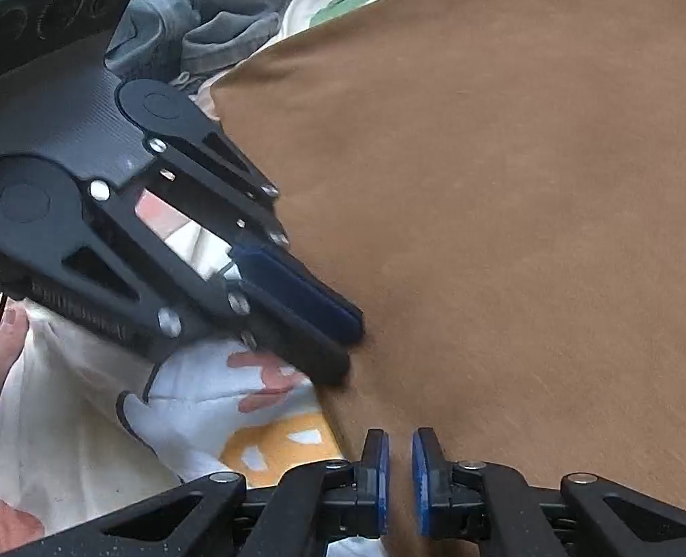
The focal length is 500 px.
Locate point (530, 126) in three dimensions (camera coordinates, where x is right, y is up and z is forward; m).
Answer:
(0.095, 0.081, 0.246)

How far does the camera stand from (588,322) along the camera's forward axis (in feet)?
0.55

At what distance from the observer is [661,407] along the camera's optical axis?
0.456 feet

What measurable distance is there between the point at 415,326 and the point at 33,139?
153 millimetres

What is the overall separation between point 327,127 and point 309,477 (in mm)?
251

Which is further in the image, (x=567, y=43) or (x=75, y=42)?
(x=567, y=43)

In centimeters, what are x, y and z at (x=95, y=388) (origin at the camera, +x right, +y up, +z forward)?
(-12.6, -5.2, 23.2)

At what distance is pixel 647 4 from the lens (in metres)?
0.27

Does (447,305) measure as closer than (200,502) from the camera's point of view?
No

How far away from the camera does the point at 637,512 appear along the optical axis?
7.1 centimetres

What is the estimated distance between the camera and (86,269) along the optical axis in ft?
0.43

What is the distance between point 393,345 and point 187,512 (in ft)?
0.40

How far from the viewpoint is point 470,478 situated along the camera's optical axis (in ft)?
0.32

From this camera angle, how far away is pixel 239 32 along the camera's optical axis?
44.3 centimetres

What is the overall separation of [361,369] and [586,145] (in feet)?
0.50

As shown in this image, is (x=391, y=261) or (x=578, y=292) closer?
(x=578, y=292)

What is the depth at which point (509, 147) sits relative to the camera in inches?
9.47
